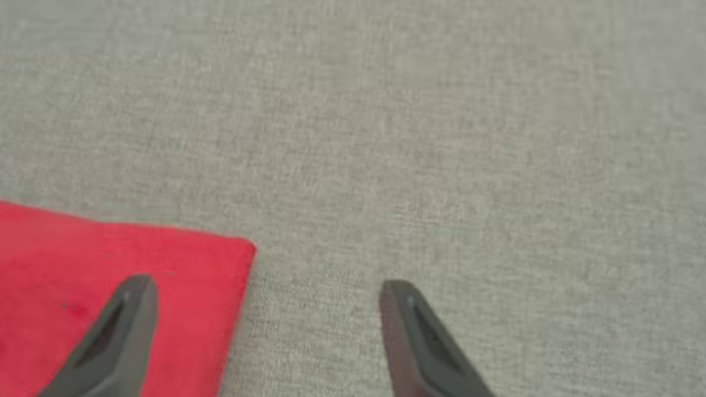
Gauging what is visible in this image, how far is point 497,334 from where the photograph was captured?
7.56 inches

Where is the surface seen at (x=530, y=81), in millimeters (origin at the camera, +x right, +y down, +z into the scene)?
(72, -48, 253)

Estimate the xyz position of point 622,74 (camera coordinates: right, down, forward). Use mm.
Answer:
(110, -51, 260)

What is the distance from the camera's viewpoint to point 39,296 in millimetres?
153

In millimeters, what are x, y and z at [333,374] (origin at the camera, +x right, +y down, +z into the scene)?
(-6, 57, 179)

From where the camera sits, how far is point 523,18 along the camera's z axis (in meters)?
0.275

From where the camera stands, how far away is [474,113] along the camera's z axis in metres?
0.240

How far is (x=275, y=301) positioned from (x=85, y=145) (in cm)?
10.2

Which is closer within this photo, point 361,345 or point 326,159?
point 361,345

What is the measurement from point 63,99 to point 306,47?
108 millimetres

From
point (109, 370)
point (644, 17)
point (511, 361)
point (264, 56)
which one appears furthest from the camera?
point (644, 17)

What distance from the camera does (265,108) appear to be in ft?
0.757

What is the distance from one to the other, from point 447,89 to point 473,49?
0.090ft

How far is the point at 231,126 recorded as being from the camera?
22.5 centimetres

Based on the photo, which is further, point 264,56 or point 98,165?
point 264,56

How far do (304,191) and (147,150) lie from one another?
0.065m

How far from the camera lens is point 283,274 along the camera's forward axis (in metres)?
0.194

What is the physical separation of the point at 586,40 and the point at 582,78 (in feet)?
0.079

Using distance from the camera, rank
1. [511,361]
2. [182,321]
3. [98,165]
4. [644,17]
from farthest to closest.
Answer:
[644,17] → [98,165] → [511,361] → [182,321]

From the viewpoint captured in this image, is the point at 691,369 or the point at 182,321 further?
the point at 691,369

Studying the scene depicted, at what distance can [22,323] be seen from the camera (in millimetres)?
150

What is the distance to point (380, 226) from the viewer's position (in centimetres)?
20.7

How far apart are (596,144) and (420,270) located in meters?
0.091
